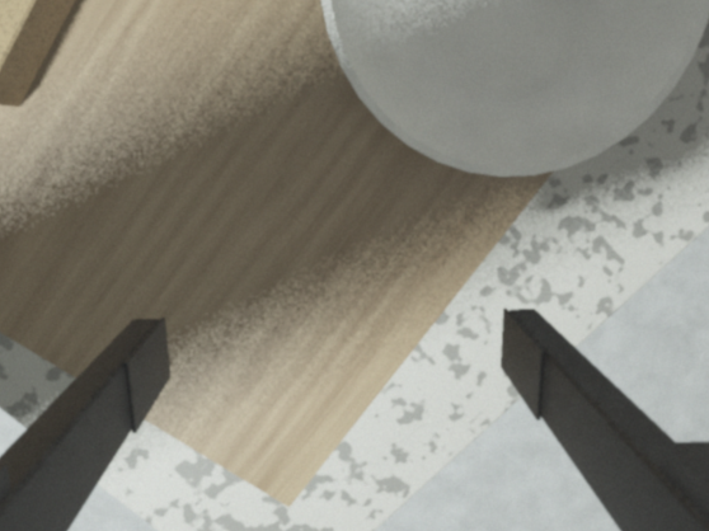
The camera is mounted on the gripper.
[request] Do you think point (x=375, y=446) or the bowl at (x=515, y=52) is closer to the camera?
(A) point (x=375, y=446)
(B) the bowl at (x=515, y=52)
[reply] (B)
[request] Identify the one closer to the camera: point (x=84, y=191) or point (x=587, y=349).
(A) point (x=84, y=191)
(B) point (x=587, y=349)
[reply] (A)
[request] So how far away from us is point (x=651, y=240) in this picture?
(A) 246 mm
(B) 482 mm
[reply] (A)
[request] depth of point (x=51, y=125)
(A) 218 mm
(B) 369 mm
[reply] (A)
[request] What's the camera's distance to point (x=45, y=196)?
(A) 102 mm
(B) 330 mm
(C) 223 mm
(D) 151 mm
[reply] (C)
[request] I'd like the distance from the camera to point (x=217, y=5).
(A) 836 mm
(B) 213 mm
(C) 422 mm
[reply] (B)
